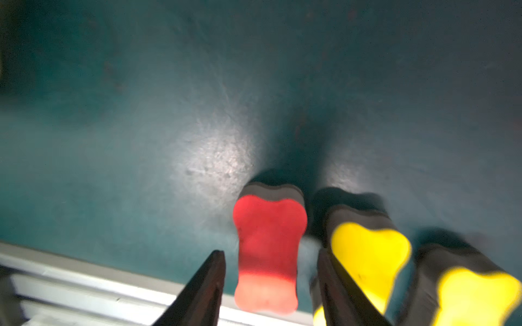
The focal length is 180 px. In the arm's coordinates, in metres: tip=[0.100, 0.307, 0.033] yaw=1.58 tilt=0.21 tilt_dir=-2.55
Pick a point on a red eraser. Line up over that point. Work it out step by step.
Red eraser: at (268, 247)
Going straight down, the gripper lands at: (273, 259)
Offset right in the image ≈ -0.004 m
Offset up in the image ≈ 0.006 m
Image right, in the arm's axes = (cos(yaw), sin(yaw)) = (cos(1.58), sin(1.58)) = (-0.009, 1.000)
Image up, in the arm's axes = (-sin(yaw), cos(yaw)) = (-1.000, -0.009)
Move = offset right × image right + offset up × image up = -0.004 × (-0.009, 1.000) + 0.006 × (-1.000, -0.009) = (-0.006, -0.004) m
New position = tip + move = (0.100, 0.307) + (-0.006, -0.004) = (0.094, 0.303) m
Distance to move = √((-0.006)² + (-0.004)²) = 0.007 m
Lined up to begin with (within 0.02 m)? 0.007 < 0.02, so yes
